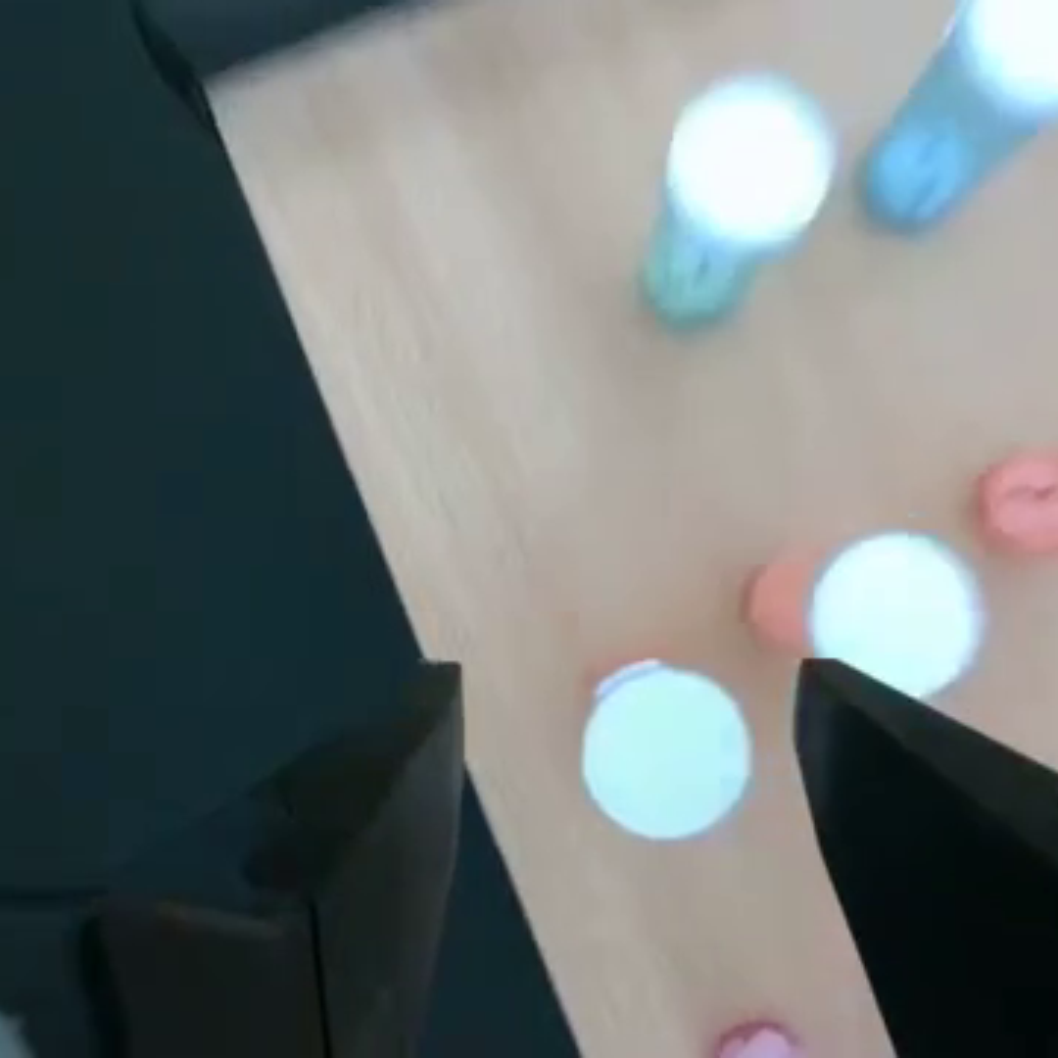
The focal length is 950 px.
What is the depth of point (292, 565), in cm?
22.4
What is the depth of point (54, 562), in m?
0.228
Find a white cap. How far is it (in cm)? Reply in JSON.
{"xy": [894, 618], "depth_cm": 14.9}
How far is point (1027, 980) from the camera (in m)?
0.064
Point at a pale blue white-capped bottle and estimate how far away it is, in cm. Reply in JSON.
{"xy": [750, 145], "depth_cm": 15.3}
